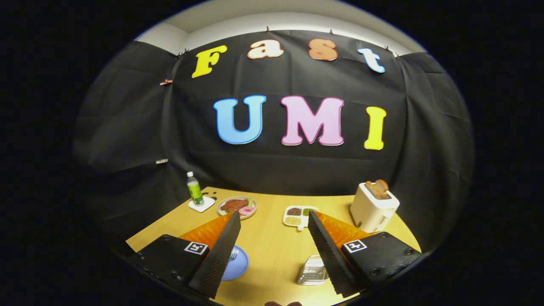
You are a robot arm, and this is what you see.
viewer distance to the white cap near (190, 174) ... 62.8 cm
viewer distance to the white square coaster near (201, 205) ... 65.2 cm
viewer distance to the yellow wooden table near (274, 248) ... 38.1 cm
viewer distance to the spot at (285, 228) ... 49.5 cm
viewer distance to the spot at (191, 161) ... 90.7 cm
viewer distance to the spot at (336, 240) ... 8.0 cm
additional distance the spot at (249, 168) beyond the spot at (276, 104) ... 12.1 cm
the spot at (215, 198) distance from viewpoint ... 76.5 cm
